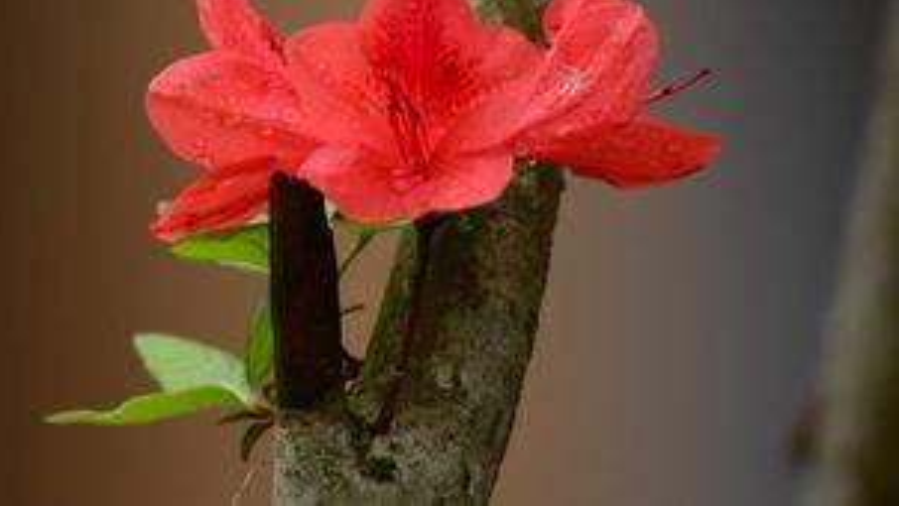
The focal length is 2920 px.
d(the red azalea flower near (227, 114), the dark brown stick near (302, 296)) - 0.040 m
the green leaf near (150, 409) size along longest axis - 0.043 m
object width the dark brown stick near (302, 296) - 0.014 m
the dark brown stick near (302, 296) observed depth - 0.585 m
length estimate for the dark brown stick near (302, 296) - 0.045 m
